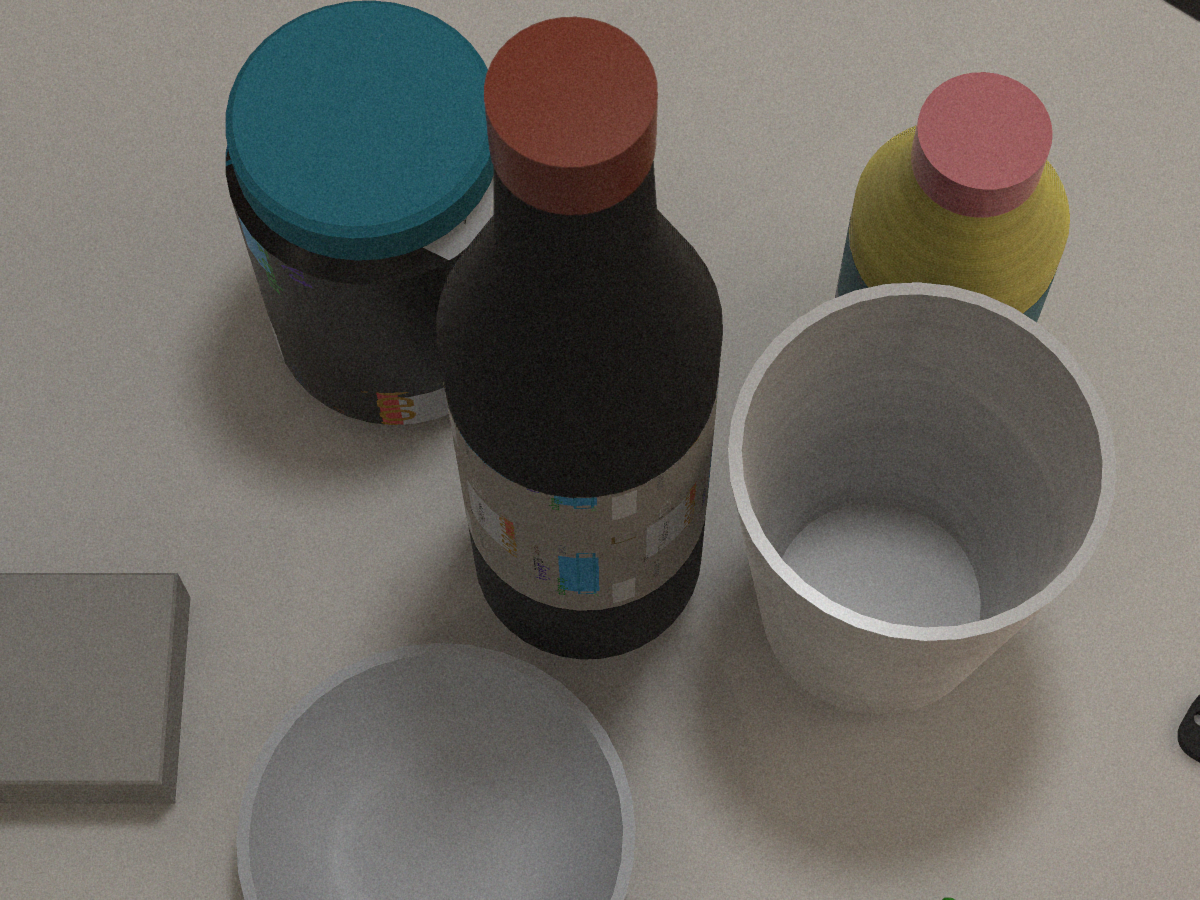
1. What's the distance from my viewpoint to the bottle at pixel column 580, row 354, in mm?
455
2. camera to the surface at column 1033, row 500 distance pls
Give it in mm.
561
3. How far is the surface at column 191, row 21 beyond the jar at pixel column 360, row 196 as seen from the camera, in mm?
147
